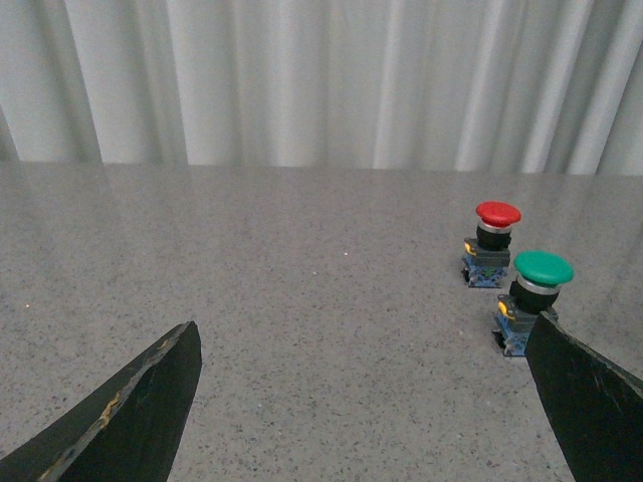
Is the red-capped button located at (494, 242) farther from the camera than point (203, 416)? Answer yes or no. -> Yes
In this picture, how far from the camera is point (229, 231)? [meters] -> 0.477m
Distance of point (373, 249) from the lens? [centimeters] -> 44.2cm
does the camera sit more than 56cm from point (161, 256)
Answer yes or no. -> No
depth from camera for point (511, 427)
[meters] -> 0.247m
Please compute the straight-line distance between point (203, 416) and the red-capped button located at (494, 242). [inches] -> 10.9in
